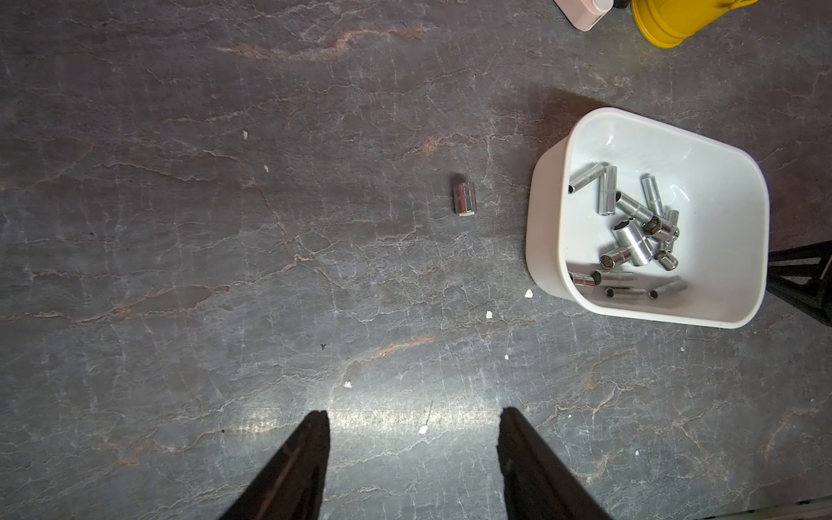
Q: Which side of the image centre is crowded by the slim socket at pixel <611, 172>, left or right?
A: Right
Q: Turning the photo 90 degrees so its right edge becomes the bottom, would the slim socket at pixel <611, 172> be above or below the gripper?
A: Below
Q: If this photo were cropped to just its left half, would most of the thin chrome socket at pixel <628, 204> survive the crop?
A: No
